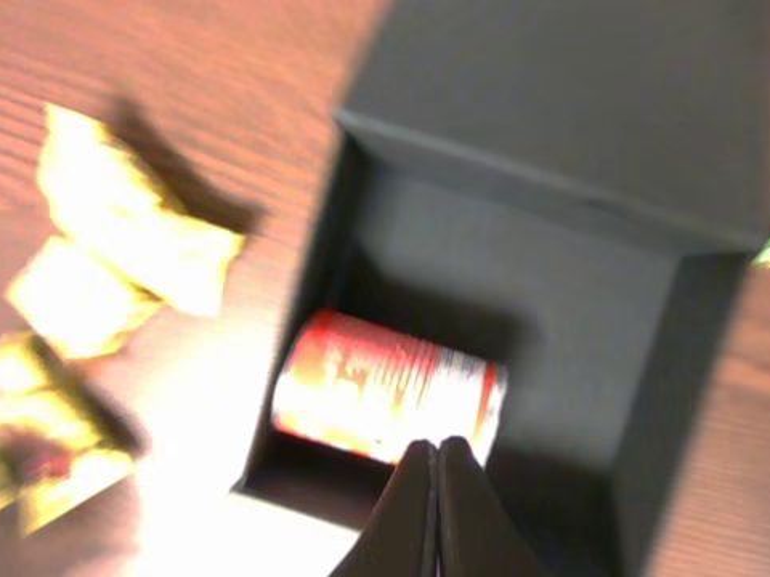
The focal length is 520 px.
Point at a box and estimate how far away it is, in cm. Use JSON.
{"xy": [543, 223], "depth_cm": 30.8}
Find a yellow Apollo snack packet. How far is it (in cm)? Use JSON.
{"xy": [116, 210], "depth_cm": 28.3}
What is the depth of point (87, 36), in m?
0.316
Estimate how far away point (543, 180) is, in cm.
23.2
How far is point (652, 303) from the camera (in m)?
0.308
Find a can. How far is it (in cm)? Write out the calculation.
Location: (379, 390)
Edge pixels: (285, 365), (497, 429)
Size in pixels = √((497 − 285)² + (429 − 365)²) = 221 px
Real size ≈ 10.6 cm
Depth = focal length × real size ÷ size in pixels = 520 × 10.6 ÷ 221 = 24.9 cm
